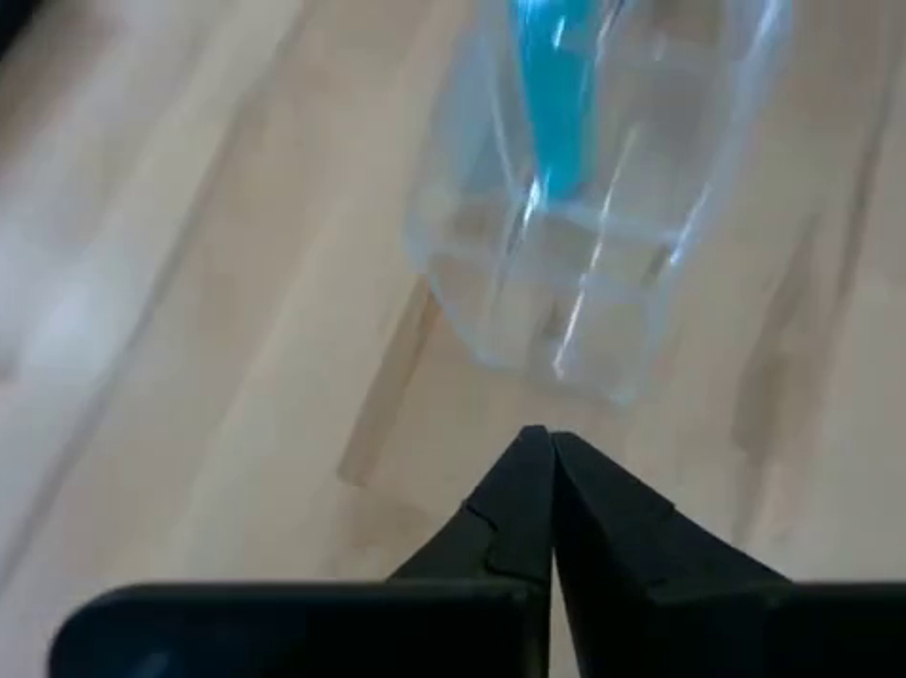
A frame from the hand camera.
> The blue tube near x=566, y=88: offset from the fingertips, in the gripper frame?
Right by 0.4 inches, then up by 2.6 inches, then forward by 3.3 inches
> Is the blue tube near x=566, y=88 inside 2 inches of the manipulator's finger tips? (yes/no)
No
